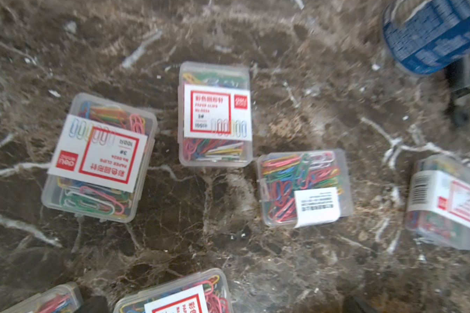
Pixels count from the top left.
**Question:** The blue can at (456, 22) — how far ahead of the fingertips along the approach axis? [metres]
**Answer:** About 0.161 m.

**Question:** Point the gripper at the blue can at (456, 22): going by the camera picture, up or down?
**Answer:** Up.

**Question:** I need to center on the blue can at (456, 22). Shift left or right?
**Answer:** Right.

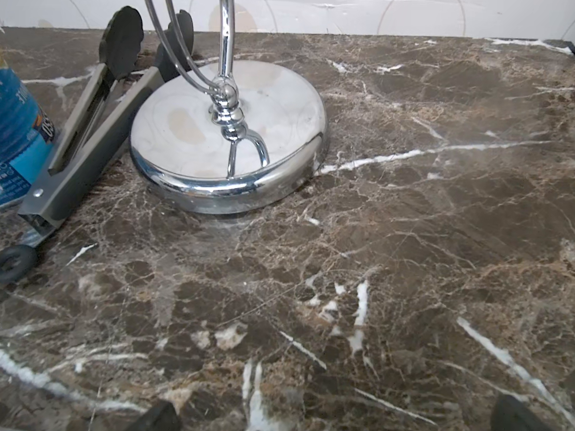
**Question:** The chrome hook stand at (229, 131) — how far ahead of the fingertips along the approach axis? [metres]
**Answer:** About 0.170 m.

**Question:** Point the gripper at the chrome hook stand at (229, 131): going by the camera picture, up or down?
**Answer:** Up.

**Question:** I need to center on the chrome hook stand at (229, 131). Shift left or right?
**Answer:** Left.

